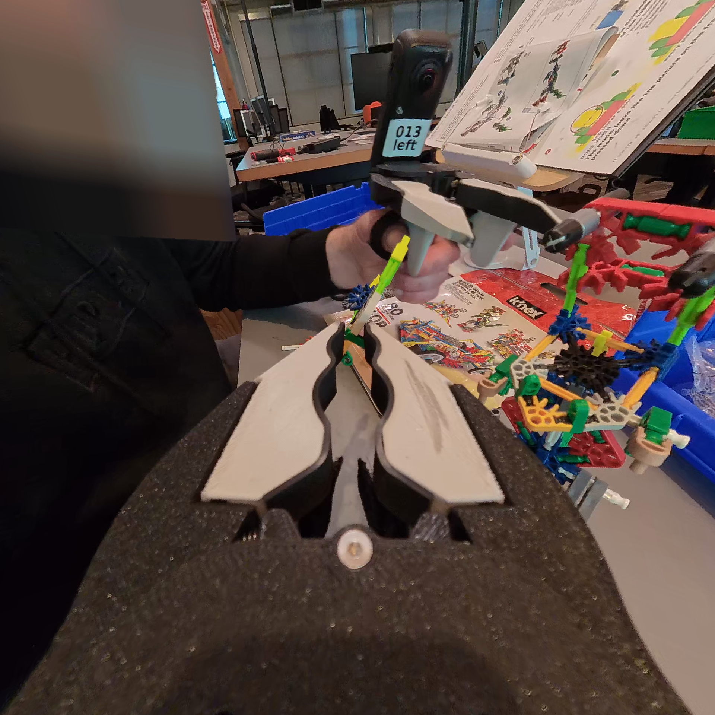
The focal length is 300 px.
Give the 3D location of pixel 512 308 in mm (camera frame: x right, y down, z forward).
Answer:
(220, -70, 427)

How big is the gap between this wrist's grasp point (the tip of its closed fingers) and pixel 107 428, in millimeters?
253

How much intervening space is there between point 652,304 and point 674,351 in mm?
23

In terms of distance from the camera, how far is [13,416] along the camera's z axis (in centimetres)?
19.9

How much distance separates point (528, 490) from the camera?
0.065 metres

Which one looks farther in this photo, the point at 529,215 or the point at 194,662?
the point at 529,215

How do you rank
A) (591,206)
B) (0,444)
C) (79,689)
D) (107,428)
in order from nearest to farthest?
(79,689) → (591,206) → (0,444) → (107,428)

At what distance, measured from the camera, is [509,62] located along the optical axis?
1.498 ft

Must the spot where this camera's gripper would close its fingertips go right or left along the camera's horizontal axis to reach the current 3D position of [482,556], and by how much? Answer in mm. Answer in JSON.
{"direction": "right", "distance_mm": 21}

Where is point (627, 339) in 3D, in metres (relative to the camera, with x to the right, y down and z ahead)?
(0.229, -0.016, 0.254)

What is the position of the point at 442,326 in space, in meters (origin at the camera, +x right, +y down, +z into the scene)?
(0.118, -0.043, 0.417)

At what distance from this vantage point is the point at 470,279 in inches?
19.46

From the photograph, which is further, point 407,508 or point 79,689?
point 407,508

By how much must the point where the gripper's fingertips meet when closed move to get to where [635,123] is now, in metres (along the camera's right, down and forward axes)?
(0.260, -0.205, 0.129)

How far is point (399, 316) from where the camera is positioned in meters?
0.445

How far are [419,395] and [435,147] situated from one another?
64.0 cm

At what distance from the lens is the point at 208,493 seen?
0.210 ft

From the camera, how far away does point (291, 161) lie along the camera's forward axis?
3.058ft

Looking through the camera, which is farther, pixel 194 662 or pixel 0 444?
pixel 0 444

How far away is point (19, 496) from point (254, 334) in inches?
11.58

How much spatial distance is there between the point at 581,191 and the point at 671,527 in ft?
9.901

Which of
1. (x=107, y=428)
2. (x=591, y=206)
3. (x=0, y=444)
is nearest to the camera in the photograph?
(x=591, y=206)

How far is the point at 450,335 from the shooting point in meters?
0.400

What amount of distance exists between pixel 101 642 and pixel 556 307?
1.617 ft

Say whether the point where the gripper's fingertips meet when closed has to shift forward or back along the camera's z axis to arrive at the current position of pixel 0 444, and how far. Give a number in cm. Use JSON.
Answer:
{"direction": "forward", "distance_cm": 4.1}

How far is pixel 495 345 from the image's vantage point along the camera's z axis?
371 millimetres

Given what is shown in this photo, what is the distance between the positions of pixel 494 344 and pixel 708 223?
0.963 feet
